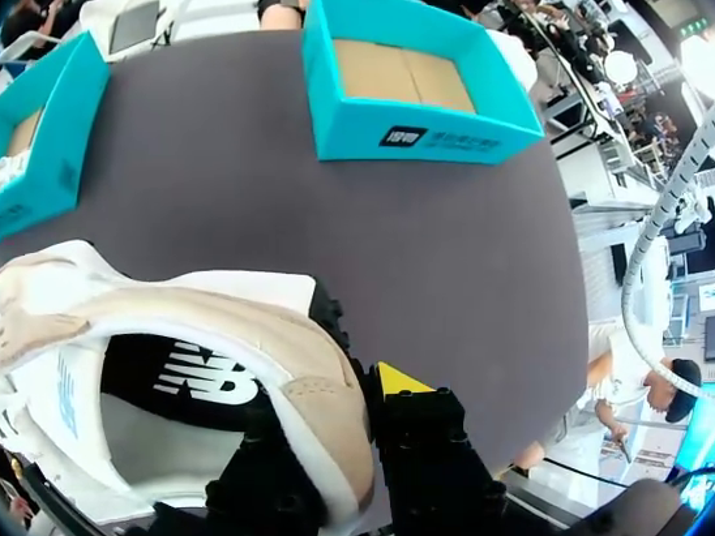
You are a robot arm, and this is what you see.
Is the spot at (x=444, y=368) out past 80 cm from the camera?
nope

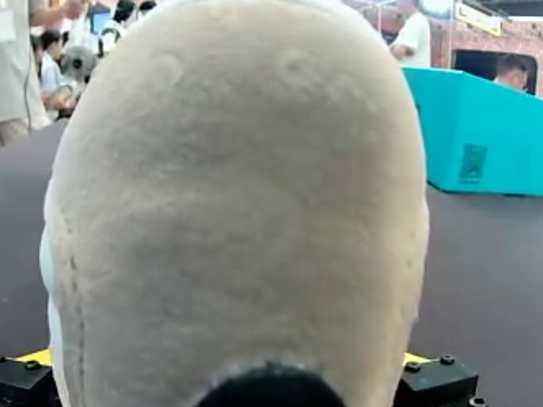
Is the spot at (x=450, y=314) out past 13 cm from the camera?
yep

